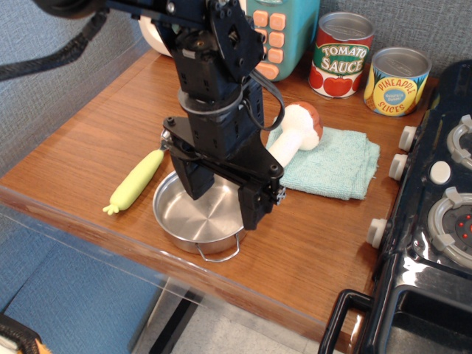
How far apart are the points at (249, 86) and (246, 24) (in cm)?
4.7
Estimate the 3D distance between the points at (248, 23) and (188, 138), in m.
0.10
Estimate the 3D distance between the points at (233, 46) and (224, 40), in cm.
1.0
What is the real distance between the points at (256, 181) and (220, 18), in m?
0.11
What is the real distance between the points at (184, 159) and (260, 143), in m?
0.06
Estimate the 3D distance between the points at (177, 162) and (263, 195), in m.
0.07
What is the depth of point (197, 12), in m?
0.21
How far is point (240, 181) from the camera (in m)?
0.31
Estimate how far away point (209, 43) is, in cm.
24.5
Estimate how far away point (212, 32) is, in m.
0.25
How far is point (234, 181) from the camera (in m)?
0.32
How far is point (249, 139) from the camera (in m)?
0.30
